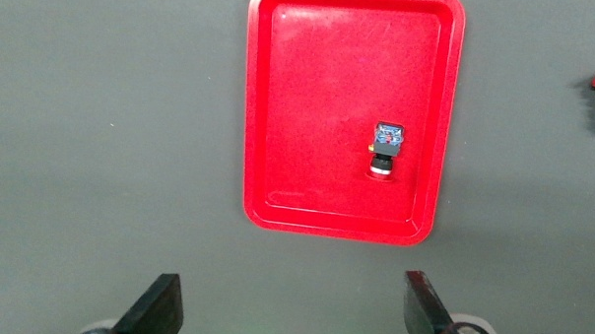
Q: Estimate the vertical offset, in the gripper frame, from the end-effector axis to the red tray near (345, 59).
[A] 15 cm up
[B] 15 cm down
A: A
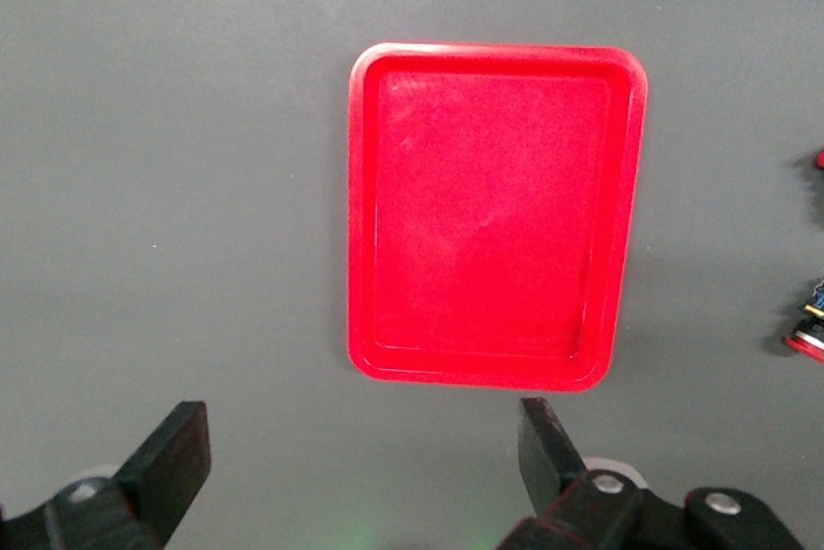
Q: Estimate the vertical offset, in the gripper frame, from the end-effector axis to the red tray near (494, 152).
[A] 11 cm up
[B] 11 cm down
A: A
